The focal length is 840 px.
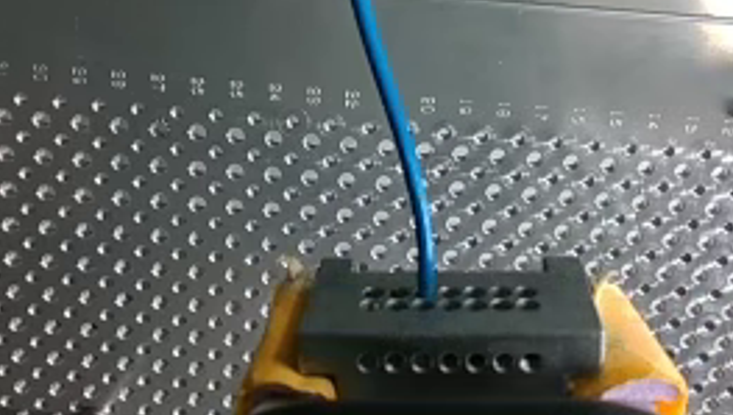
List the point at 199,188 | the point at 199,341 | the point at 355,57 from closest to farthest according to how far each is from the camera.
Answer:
1. the point at 355,57
2. the point at 199,188
3. the point at 199,341

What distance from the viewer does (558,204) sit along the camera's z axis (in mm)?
449

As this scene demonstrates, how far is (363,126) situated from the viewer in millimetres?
444

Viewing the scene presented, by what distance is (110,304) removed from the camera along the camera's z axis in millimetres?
487

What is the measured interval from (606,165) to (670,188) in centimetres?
3.7

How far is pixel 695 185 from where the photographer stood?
1.442 feet

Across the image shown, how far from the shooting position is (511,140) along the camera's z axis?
0.439m

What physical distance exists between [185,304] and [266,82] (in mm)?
137

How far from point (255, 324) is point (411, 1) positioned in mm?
202

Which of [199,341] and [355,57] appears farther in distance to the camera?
[199,341]

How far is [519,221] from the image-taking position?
0.453 metres

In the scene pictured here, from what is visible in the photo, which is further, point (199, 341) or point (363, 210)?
point (199, 341)

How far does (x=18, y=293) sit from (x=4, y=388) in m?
0.061

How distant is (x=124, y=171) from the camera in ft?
1.511

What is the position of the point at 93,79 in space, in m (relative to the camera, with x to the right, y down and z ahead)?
(-0.140, -0.066, 0.445)

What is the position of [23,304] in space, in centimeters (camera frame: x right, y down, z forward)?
(-19.1, 5.4, 49.0)

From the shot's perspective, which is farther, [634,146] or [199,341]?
[199,341]

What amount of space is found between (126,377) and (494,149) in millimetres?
250

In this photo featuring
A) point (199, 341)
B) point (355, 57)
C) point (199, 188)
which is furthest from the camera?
point (199, 341)

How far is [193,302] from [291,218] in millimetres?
77

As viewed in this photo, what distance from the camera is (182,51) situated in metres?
0.437

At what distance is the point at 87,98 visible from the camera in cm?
44.9

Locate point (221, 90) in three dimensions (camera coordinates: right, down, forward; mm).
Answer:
(-75, -61, 442)
